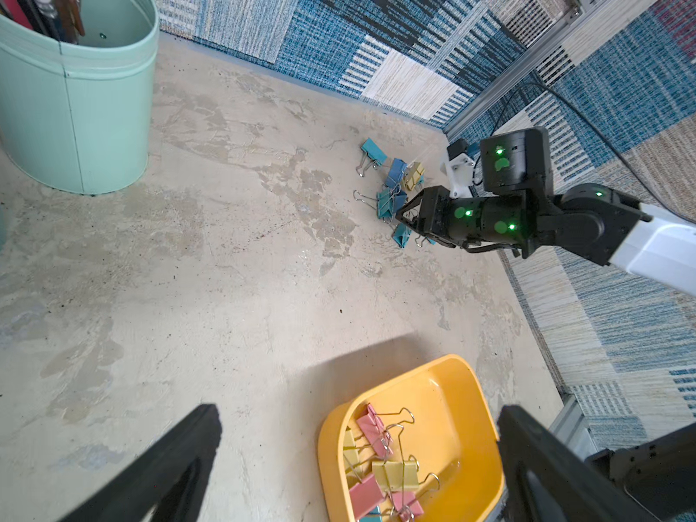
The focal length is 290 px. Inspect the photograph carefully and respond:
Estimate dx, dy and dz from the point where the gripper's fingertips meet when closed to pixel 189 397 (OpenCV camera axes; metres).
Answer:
(-0.148, 0.068, 0.180)

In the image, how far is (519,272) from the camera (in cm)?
74.4

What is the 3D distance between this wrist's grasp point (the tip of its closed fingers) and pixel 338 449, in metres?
0.204

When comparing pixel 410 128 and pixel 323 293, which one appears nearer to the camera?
pixel 323 293

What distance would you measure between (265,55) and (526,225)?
18.88 inches

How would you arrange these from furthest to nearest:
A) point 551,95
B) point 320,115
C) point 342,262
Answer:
1. point 551,95
2. point 320,115
3. point 342,262

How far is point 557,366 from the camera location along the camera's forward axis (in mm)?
693

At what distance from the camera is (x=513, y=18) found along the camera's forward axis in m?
0.595

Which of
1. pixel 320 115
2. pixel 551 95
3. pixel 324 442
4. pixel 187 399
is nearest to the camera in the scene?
pixel 187 399

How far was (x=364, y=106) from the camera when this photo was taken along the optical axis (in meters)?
0.624

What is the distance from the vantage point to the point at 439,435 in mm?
413

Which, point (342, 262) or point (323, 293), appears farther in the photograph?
point (342, 262)

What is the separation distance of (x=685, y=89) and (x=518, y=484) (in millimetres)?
775

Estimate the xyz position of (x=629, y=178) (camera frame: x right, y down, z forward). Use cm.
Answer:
(57.2, -15.7, 56.1)

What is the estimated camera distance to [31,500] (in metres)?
0.210

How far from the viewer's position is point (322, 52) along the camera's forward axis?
524 mm

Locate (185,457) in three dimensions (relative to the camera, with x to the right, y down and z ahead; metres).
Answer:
(-0.042, 0.048, 0.080)

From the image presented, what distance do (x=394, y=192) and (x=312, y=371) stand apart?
1.049 ft

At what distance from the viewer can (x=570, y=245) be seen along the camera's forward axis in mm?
301

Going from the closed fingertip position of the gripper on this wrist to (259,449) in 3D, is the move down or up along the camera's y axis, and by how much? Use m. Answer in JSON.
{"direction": "down", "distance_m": 0.122}

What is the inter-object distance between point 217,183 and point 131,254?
123mm

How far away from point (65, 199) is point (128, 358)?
0.484ft

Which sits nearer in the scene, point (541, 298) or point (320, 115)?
point (320, 115)

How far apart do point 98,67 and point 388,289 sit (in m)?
0.387

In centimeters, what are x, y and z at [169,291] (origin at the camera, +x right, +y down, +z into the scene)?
(-17.5, 2.7, 29.7)

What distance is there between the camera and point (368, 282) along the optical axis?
44.5 cm

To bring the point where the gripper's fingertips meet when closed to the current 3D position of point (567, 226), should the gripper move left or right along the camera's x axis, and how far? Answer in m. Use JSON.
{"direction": "right", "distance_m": 0.228}
